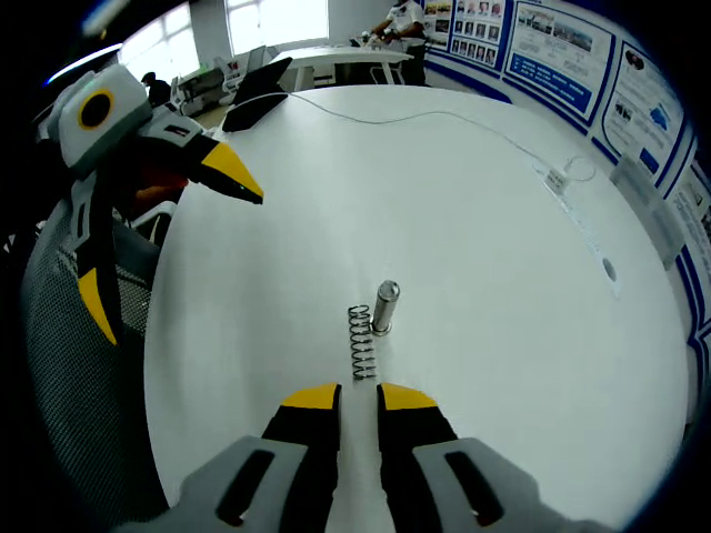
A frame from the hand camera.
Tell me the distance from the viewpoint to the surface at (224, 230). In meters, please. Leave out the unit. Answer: 0.217
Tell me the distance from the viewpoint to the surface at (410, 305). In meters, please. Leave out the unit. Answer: 0.176
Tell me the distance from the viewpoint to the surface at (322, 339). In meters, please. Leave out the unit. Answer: 0.162
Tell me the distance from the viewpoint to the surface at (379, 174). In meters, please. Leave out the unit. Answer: 0.260
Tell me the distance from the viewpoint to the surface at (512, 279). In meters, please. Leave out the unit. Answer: 0.189
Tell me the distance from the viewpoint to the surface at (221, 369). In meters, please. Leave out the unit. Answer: 0.146
